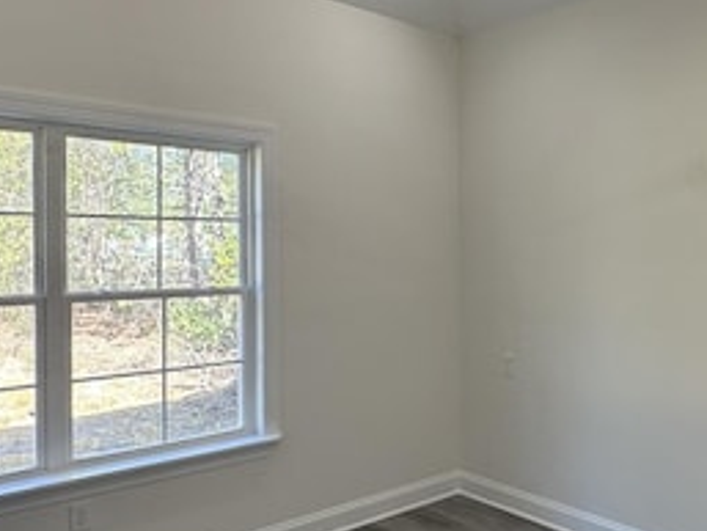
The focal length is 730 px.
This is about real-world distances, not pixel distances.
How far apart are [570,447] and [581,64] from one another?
203 cm

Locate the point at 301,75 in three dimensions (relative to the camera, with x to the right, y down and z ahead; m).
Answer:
(-0.23, -0.98, 3.83)

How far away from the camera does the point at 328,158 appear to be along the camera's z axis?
394cm

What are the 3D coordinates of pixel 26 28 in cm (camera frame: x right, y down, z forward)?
(-125, -94, 311)

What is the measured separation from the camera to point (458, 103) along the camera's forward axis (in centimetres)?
445

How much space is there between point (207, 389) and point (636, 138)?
7.98 feet

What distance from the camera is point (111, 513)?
3334 mm

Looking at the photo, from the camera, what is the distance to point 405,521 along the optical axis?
405 centimetres

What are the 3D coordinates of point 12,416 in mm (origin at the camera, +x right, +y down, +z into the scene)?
(-1331, 609, 3197)

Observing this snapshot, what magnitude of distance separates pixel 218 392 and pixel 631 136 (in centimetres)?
240

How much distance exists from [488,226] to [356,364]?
3.68 ft

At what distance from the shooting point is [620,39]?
3475 mm

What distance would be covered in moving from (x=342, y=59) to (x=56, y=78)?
1.43m

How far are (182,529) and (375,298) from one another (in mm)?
1496

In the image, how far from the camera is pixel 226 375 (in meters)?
3.76

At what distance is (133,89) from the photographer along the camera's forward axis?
3349mm

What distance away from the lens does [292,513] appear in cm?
383

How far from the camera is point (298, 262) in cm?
385

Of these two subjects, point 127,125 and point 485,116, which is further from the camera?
point 485,116
